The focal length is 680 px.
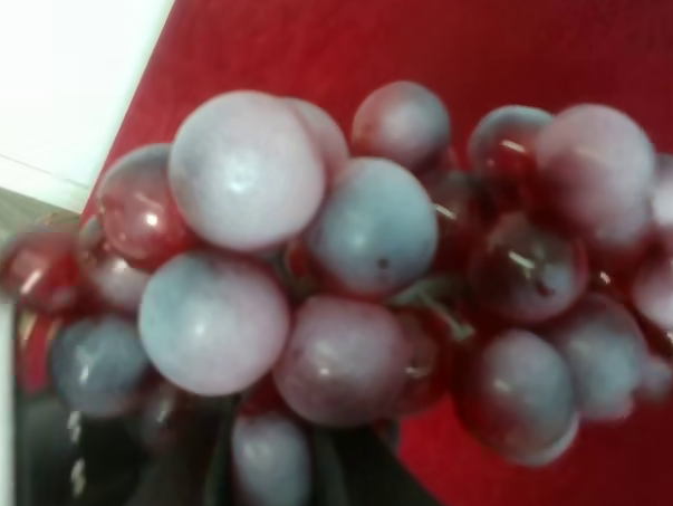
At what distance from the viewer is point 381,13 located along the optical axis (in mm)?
521

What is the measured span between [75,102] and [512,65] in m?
0.445

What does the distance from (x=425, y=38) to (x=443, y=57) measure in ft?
0.079

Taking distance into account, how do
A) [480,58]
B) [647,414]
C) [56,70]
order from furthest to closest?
[56,70] > [480,58] > [647,414]

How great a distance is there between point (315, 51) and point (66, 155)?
0.306m

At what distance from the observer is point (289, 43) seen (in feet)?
1.881

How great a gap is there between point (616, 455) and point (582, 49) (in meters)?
0.238

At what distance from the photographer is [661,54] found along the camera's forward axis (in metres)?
0.396

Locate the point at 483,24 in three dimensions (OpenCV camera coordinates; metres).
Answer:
(0.100, -0.155, 0.470)

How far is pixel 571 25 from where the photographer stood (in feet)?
1.411

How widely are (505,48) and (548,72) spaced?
0.038 meters

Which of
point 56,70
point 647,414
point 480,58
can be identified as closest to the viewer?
point 647,414

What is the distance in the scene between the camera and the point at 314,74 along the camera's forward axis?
55.2 centimetres

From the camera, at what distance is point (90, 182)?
735mm

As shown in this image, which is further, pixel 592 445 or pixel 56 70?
pixel 56 70

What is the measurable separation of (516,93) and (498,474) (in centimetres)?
23.5

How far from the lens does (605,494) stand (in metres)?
0.355

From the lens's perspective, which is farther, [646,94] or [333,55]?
[333,55]

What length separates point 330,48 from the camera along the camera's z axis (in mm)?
546

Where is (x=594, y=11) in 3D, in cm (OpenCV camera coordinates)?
(15.8, -14.8, 42.4)

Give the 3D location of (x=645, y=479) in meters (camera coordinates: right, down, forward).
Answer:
(0.157, 0.115, 0.346)

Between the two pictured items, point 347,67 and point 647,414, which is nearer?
point 647,414

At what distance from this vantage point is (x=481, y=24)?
18.54 inches
